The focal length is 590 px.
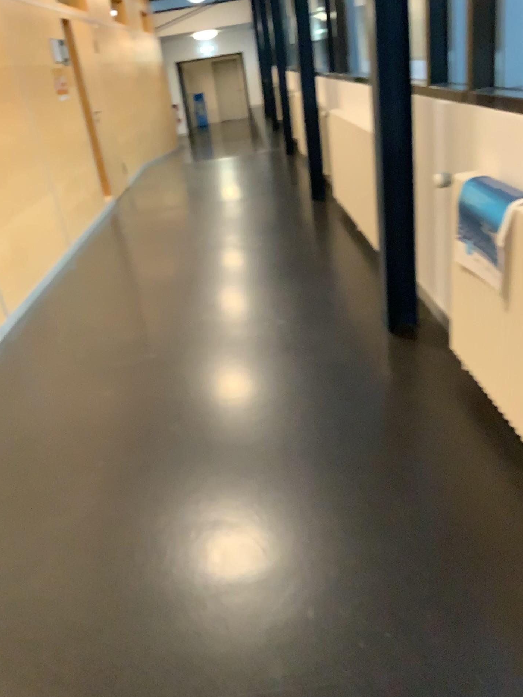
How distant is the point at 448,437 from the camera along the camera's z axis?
7.20 feet

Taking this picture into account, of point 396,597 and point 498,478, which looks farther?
point 498,478

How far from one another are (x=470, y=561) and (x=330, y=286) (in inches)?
90.3

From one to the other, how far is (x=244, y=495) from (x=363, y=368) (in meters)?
0.96

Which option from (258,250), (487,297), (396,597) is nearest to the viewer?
(396,597)

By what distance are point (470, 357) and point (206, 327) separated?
1.56 metres

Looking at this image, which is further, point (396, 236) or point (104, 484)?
point (396, 236)

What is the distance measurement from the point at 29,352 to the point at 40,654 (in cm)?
218

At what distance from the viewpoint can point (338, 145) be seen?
15.5 feet

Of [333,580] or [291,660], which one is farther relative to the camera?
[333,580]

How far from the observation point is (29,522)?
208 centimetres

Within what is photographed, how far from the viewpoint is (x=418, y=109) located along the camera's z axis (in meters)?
2.62

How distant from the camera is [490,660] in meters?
1.41

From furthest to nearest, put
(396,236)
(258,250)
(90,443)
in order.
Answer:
(258,250), (396,236), (90,443)

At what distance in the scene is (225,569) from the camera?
5.83 feet

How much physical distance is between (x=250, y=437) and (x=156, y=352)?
1.06 m

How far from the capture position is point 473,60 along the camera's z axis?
2.32 metres

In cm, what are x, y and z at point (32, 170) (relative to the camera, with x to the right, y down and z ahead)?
(-170, -133, 440)

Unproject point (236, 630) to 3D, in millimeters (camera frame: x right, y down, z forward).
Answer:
(-66, 747, 1579)

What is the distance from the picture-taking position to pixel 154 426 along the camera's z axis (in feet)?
8.35

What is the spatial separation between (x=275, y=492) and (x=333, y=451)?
0.30 m

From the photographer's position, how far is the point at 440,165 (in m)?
2.64

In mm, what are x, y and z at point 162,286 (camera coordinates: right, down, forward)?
(-708, -446, 4221)
